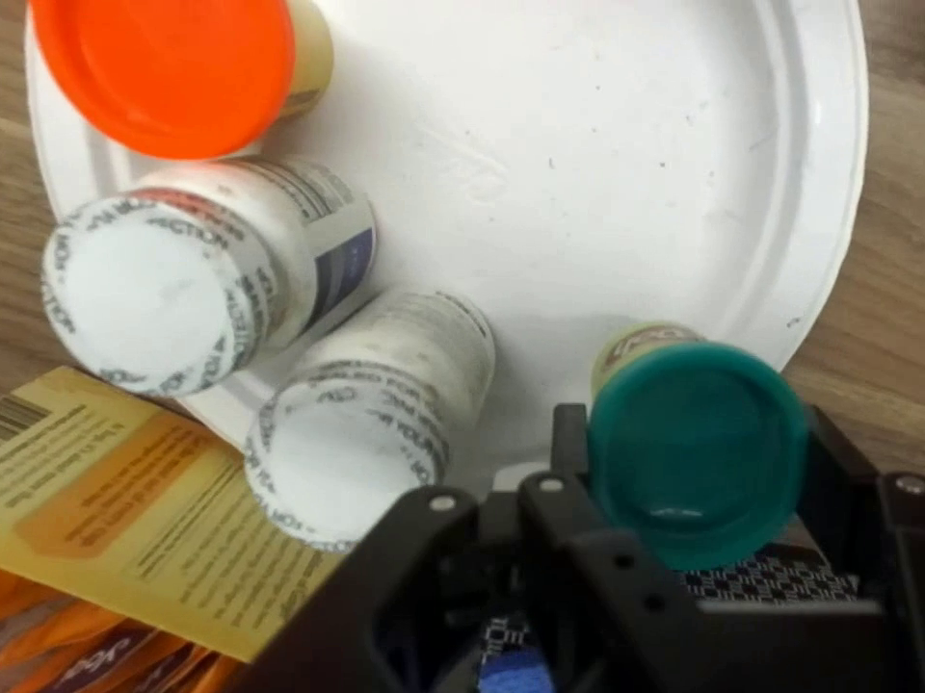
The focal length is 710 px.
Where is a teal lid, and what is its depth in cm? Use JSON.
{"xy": [693, 472], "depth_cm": 15.7}
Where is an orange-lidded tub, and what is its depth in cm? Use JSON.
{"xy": [171, 67], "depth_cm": 14.7}
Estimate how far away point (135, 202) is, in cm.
12.9
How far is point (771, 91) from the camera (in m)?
0.185
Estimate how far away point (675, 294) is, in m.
0.214
